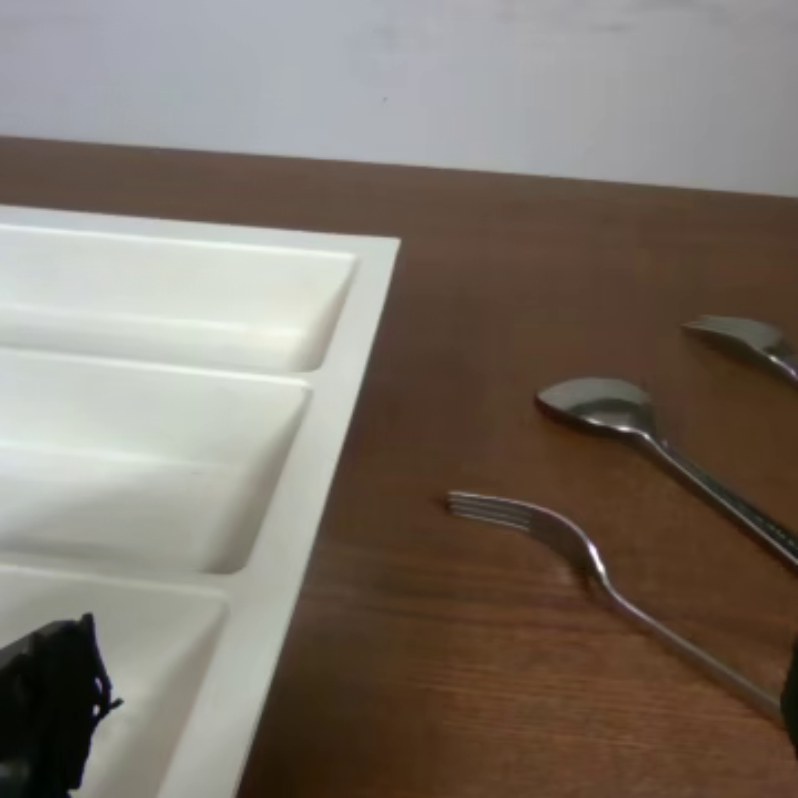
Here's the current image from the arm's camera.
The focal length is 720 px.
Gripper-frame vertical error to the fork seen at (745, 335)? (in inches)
down 2.6 inches

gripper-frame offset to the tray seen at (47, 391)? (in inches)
left 6.7 inches, down 2.2 inches, forward 8.2 inches

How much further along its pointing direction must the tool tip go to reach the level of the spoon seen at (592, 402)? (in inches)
9.9 inches

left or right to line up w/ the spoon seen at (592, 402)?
right

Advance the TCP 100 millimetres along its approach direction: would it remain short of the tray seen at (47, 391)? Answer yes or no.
yes

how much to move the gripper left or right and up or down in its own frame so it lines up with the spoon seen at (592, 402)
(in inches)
right 3.0 inches, down 3.1 inches

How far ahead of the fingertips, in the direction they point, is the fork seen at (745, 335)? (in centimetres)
31.0 centimetres

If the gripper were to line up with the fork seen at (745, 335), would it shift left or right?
right

